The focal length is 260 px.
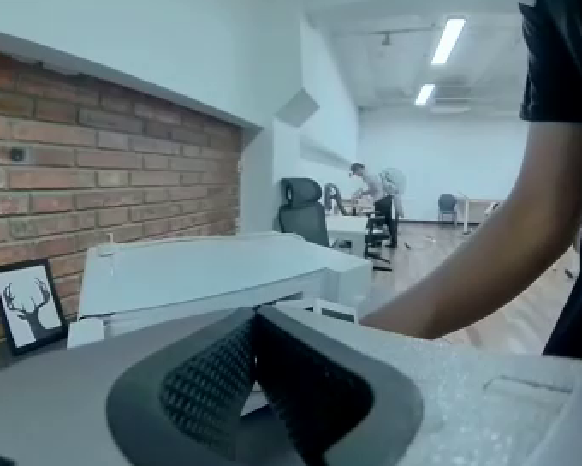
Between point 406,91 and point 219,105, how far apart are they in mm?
4581

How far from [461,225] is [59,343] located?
19.067 ft

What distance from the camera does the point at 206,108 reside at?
88.1 cm

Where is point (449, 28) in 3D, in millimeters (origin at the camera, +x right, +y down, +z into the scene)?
(1838, -2108, 2071)

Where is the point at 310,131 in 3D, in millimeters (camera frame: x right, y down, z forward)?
(201, -945, 2290)

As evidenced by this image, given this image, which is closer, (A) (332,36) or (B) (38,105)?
(B) (38,105)

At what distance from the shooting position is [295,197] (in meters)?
1.366

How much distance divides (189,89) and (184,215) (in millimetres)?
489

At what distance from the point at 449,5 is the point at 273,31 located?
1.041 metres

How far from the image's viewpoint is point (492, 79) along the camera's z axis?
3.650 meters

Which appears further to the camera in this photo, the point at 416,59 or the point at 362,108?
the point at 362,108

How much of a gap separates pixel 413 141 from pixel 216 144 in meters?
4.619

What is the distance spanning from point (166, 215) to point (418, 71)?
4574 mm

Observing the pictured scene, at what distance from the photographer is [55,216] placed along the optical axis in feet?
1.665

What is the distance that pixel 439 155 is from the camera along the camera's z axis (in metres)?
4.532

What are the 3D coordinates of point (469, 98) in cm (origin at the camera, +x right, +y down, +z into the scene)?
(349.1, -234.5, 402.0)

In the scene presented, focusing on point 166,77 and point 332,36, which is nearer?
point 166,77

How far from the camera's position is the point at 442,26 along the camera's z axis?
2.280m

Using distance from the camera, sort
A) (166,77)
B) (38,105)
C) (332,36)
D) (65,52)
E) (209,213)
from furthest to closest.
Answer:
1. (332,36)
2. (209,213)
3. (166,77)
4. (38,105)
5. (65,52)

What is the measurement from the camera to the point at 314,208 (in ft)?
5.180

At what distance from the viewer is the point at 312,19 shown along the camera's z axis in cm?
123.6

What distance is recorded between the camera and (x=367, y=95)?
428.6 cm

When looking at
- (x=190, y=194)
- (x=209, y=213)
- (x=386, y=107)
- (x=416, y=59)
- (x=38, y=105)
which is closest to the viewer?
(x=38, y=105)
